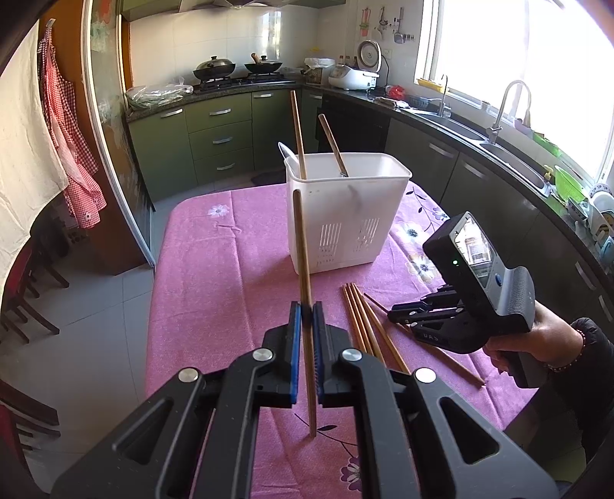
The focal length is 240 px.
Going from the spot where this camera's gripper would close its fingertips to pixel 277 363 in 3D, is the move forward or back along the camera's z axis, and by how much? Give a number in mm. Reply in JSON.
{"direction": "back", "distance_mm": 52}

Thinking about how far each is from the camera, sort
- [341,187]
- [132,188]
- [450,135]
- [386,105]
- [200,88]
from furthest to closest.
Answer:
[200,88], [132,188], [386,105], [450,135], [341,187]

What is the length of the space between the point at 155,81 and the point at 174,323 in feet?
6.70

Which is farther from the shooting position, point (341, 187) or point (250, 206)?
point (250, 206)

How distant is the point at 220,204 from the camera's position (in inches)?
17.90

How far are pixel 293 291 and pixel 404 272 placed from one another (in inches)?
6.99

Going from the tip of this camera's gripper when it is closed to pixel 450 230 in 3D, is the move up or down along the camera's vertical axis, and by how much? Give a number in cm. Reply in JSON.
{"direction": "up", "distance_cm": 5.2}

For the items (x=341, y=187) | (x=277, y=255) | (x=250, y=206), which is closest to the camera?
(x=341, y=187)

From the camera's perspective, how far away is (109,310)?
98.0 centimetres

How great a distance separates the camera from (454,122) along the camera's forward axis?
101.0 cm

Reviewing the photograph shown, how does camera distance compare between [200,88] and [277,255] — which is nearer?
[277,255]

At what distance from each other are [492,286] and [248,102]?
173.1cm

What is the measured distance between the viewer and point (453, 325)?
0.18m

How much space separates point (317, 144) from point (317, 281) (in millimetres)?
1527

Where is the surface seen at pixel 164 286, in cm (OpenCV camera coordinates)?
(-21.3, 5.3, 31.0)

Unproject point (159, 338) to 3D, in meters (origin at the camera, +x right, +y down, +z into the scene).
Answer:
(-0.192, 0.115, 0.254)

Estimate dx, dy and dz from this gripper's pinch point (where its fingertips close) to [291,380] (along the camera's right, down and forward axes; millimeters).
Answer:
(-4, 9, -59)

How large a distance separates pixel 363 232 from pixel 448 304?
0.14m

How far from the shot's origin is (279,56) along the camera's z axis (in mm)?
1624

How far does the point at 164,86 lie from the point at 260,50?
3.151 feet

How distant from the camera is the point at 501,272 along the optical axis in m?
0.17

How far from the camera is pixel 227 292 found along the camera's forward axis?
12.40 inches

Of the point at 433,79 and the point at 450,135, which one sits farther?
the point at 433,79

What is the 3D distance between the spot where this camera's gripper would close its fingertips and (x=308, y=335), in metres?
0.01

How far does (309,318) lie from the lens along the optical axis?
0.12 metres

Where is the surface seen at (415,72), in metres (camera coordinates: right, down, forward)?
(0.770, -1.240, 1.151)

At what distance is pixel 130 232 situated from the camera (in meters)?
1.00
